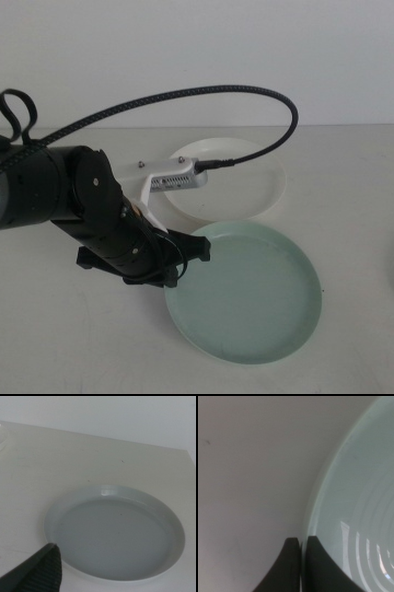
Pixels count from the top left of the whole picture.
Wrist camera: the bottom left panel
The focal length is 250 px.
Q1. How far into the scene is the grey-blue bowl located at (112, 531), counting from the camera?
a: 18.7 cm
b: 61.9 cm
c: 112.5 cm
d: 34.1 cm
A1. d

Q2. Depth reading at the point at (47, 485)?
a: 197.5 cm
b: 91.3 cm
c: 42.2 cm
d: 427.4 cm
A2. c

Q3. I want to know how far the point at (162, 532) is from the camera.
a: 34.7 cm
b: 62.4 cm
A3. a

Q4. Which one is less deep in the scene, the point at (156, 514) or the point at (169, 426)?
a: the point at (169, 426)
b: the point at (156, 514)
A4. b

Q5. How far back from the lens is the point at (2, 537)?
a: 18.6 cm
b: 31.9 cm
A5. b

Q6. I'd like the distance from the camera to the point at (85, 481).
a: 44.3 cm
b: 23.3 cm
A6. a

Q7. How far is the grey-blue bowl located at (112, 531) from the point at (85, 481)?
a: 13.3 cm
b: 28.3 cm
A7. a

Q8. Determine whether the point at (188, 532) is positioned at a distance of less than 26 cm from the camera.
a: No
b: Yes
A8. a

